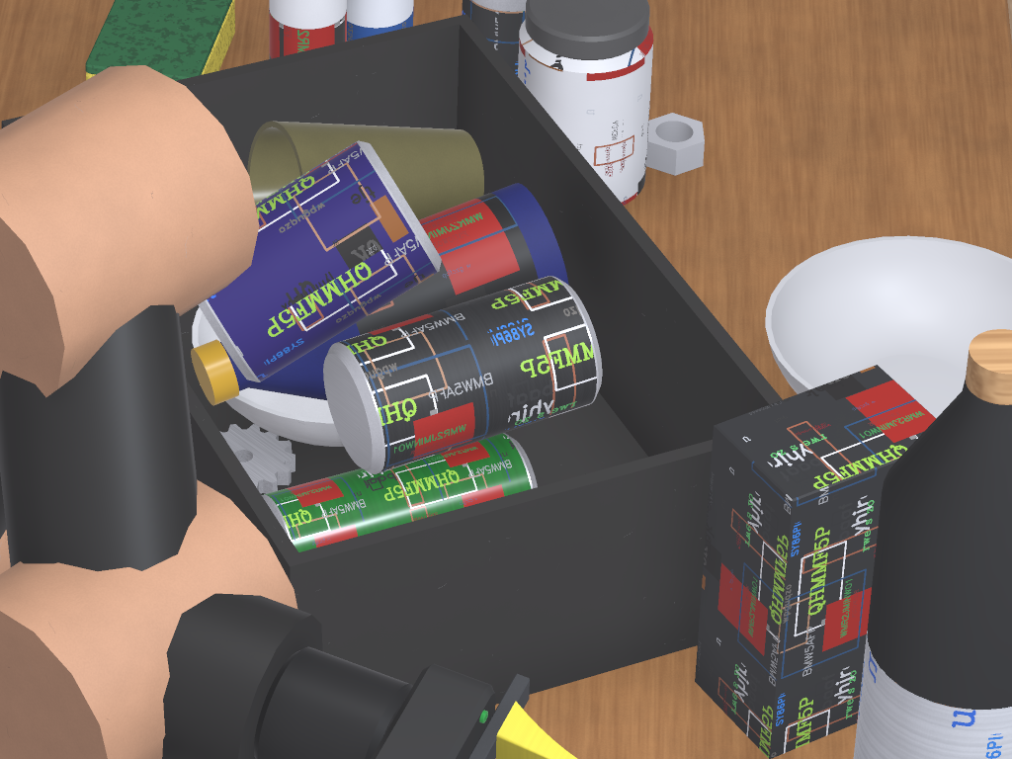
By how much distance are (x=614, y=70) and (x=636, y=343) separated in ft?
0.636

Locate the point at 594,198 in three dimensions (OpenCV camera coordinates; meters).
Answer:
(0.044, -0.091, 2.174)

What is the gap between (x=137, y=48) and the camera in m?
2.418

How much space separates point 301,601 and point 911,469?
310 millimetres

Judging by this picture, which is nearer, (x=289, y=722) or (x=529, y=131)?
(x=289, y=722)

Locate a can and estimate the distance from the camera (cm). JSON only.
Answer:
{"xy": [463, 374], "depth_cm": 206.5}

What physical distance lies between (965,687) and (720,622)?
22.5cm

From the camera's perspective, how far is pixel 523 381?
207.6 cm

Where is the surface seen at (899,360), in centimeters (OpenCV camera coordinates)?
(20.5, -1.0, 225.9)

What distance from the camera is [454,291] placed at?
213.8 centimetres

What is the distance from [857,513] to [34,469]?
459mm

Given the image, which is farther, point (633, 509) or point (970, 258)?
point (970, 258)

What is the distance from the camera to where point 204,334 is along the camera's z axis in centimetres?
220.0

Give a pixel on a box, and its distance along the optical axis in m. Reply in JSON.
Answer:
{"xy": [798, 554], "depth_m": 1.947}

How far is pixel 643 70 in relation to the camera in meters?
2.314

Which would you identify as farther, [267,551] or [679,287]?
[679,287]

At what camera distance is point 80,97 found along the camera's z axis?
166.6 cm

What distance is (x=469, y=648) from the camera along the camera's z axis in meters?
2.016

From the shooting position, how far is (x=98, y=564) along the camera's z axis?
1.637 meters
